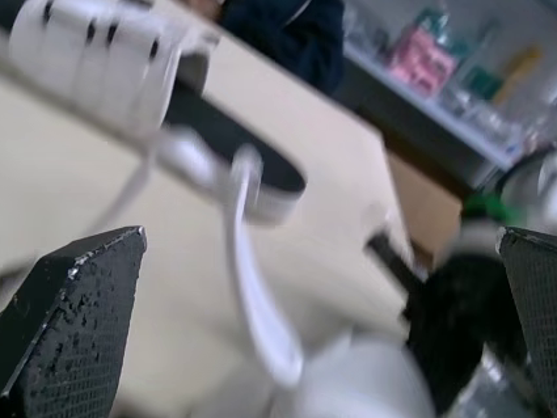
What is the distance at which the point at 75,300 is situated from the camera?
70mm

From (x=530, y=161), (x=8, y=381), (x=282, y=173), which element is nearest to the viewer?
(x=8, y=381)

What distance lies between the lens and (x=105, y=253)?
0.269 ft

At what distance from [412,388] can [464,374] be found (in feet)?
0.165

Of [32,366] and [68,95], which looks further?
[68,95]

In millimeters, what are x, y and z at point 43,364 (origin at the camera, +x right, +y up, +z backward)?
(-28, -19, -62)

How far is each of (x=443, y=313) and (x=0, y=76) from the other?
30.1 centimetres

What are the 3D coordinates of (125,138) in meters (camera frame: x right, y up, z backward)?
(-0.102, 0.047, -0.341)

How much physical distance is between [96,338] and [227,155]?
0.290m

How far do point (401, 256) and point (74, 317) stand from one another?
22.3cm

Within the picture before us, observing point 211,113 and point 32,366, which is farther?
point 211,113

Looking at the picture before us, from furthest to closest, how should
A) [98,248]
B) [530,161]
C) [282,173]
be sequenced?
[282,173], [530,161], [98,248]

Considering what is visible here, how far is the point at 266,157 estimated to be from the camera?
15.63 inches

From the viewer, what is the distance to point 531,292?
9.3 cm

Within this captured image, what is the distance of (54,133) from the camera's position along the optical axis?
1.024ft

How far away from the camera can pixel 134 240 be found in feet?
0.322

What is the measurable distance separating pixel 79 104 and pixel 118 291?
27.4 cm

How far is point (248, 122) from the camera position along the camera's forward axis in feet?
1.615

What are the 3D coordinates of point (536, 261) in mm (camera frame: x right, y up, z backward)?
(46, -9, -91)

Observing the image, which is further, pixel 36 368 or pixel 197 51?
pixel 197 51

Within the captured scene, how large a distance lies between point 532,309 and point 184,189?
27.8 cm

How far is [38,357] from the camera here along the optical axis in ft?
0.198

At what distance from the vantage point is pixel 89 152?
0.317 metres
